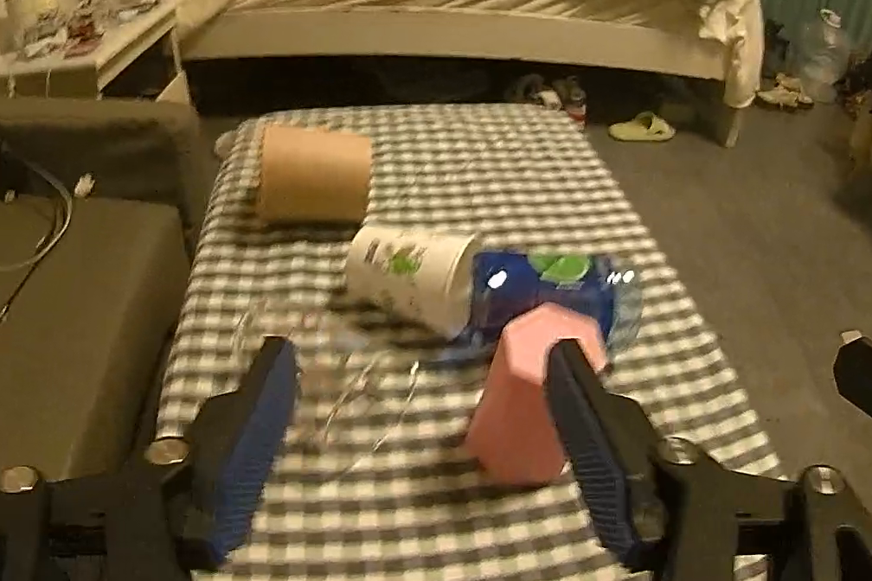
If I tell someone standing where the camera is to look left of the blue cup seen at (548, 288) to find the brown paper cup seen at (315, 175), is that correct advice? Yes.
Suppose the blue cup seen at (548, 288) is to be moved into the white printed cup seen at (410, 279)'s column of the photo. Is the needed shift toward the left? Yes.
In standard pixel coordinates, does the pink faceted cup seen at (522, 400) have a larger x-coordinate than the brown paper cup seen at (315, 175)? Yes.
